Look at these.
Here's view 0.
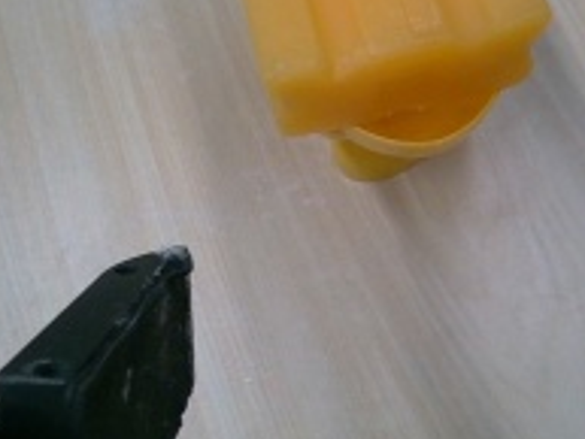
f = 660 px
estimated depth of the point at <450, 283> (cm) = 22
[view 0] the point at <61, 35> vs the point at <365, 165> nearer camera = point at <365, 165>
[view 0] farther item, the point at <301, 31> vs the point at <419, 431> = point at <419, 431>
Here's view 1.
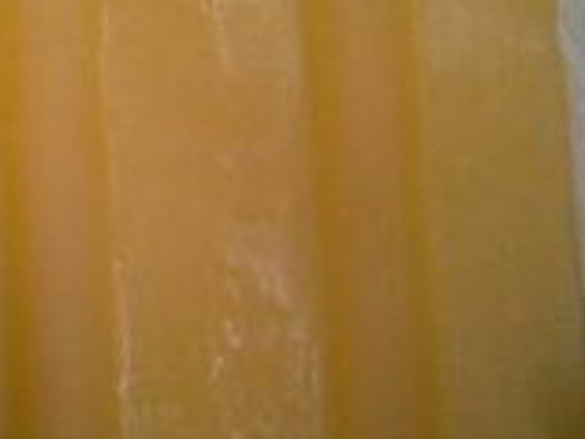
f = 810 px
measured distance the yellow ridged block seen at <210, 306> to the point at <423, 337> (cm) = 2
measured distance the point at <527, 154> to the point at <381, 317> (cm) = 2
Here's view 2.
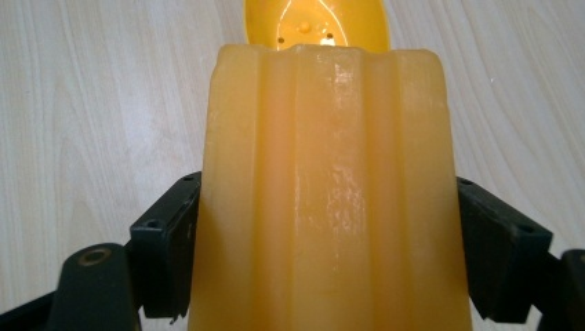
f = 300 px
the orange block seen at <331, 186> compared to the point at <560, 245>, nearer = orange block seen at <331, 186>
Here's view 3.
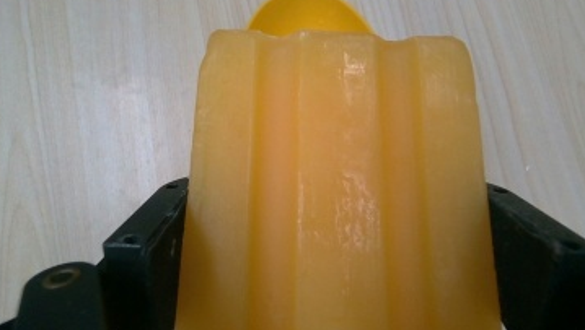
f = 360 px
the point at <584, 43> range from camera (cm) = 24
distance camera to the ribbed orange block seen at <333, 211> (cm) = 7
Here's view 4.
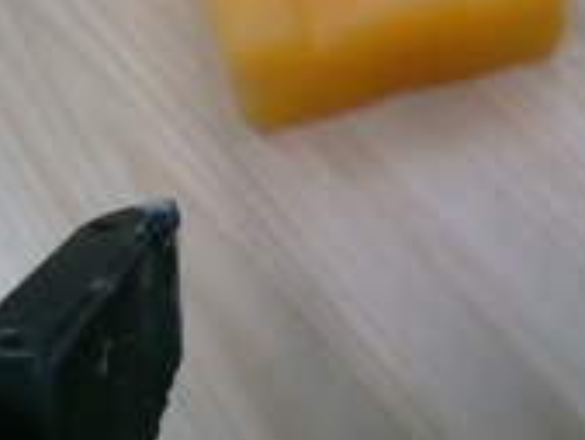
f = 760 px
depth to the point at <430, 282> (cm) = 14
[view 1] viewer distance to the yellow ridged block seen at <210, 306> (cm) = 8
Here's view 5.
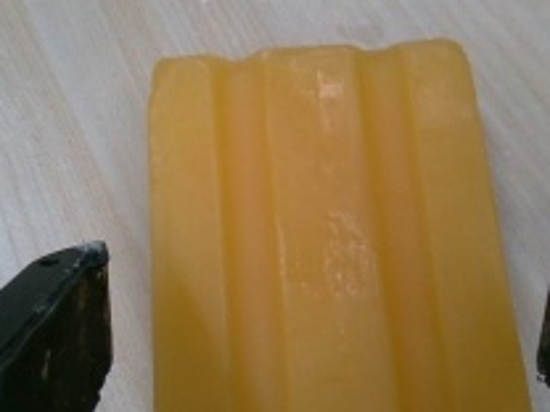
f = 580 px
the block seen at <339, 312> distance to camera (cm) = 11
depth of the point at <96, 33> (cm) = 16
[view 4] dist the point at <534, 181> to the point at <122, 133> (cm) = 9
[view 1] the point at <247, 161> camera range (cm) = 8
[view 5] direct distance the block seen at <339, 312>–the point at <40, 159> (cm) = 9
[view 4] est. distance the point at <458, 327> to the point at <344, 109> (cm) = 5
